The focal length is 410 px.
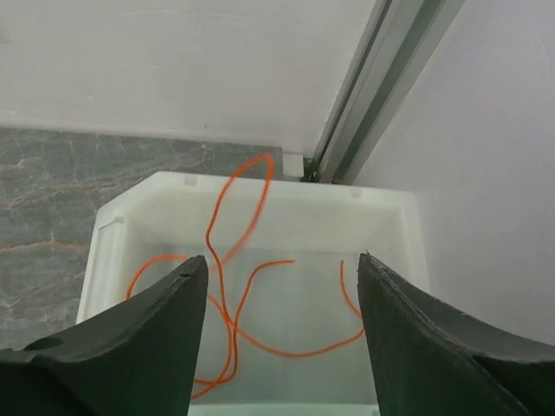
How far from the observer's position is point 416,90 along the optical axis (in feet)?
0.74

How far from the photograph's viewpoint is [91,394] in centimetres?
6.2

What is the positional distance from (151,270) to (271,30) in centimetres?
16.0

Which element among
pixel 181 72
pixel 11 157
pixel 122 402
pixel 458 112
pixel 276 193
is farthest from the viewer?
pixel 11 157

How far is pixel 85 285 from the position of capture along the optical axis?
226 mm

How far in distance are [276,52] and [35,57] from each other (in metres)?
0.15

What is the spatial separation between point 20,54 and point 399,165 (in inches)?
9.29

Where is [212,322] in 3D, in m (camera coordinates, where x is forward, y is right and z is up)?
(0.259, -0.041, -0.072)

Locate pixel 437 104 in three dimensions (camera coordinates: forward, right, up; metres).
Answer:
(0.205, 0.080, 0.052)

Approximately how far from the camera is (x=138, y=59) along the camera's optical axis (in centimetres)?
25.5

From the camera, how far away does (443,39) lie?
0.655 ft

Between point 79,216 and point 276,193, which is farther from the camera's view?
point 79,216

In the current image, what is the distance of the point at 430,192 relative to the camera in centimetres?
20.8

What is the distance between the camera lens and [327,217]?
9.49 inches

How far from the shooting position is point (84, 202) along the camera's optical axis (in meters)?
0.28

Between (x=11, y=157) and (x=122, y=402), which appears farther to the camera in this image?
(x=11, y=157)

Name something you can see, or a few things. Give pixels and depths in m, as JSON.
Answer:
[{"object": "white bin", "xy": [169, 192], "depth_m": 0.215}]

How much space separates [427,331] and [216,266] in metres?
0.20
